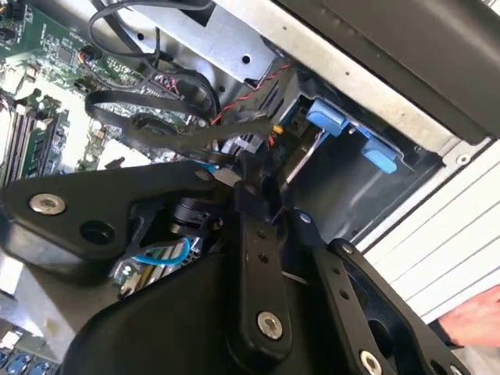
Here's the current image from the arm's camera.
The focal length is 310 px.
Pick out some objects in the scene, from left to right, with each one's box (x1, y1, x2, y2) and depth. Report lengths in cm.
1. green motherboard: [0, 0, 189, 186]; 27.0 cm
2. blue plastic latch: [306, 99, 349, 137]; 13.3 cm
3. blue plastic latch: [362, 138, 397, 174]; 13.7 cm

